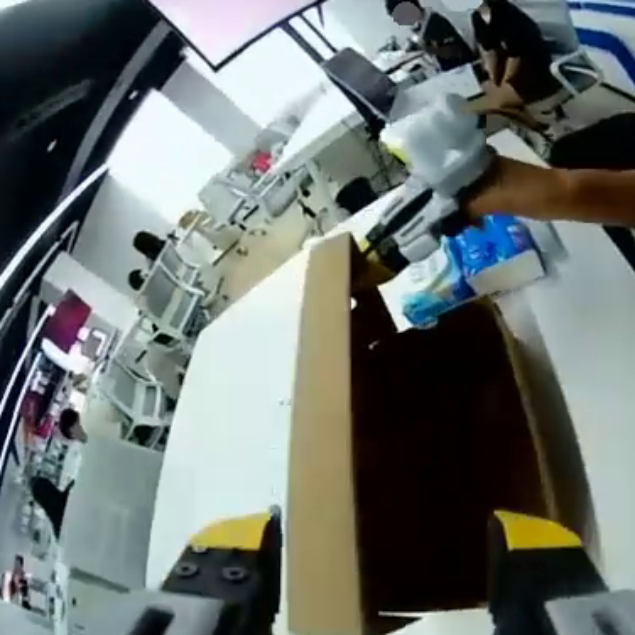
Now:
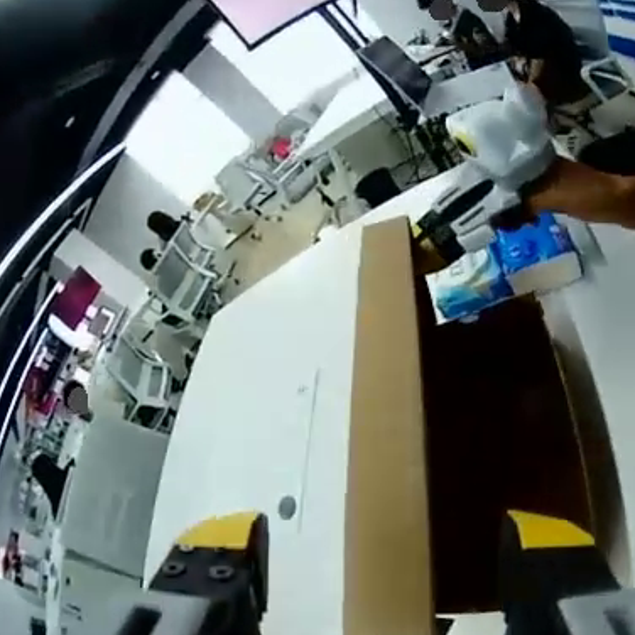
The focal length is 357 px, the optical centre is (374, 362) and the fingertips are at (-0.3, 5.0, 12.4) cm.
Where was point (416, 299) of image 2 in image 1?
[351, 312]
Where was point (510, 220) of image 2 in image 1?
[455, 226]
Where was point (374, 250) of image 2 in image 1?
[317, 268]
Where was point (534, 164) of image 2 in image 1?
[468, 170]
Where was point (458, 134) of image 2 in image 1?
[392, 147]
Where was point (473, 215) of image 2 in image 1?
[414, 225]
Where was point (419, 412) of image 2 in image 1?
[346, 417]
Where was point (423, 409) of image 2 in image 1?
[349, 413]
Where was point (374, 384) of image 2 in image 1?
[310, 392]
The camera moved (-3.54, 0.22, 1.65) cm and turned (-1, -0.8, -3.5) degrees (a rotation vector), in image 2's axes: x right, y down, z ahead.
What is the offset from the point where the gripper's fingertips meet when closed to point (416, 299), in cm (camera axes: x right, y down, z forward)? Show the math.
Match in image 1: (351, 312)
Lens distortion: small
With the camera's turn undone = (351, 312) rotated by (1, 0.8, 3.5) degrees = (359, 305)
Parallax in x = 359 - 416 = -57 px
Pixels from centre = 359 - 374 = -15 px
Depth = (focal length * move right - pixels from centre * move ahead) / parallax = (357 * (-3.54) - (-15) * 1.65) / (-57) = (-1263.78 - (-24.75)) / (-57) = -1239.03 / (-57) = 21.7 cm
Right of the camera = (x - centre x) * depth / focal length = (416 - 374) * 21.7 / 357 = 2.6 cm
Down from the camera = (y - centre y) * depth / focal length = (299 - 362) * 21.7 / 357 = -3.8 cm
Offset = (right, down, depth) - fingertips = (2.6, -3.8, 21.7) - (-0.3, 5.0, 12.4) = (2.9, -8.8, 9.3) cm
Between the fingers? no
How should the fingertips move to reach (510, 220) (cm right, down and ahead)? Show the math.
Match in image 1: (455, 226)
Lens distortion: too large to triangulate
Depth ~ 26.4 cm
Right of the camera ~ 11.3 cm
Down from the camera ~ -11.7 cm
Offset = (right, down, depth) - fingertips = (11.3, -11.7, 26.4) - (-0.3, 5.0, 12.4) = (11.6, -16.7, 14.0) cm
Between the fingers? no
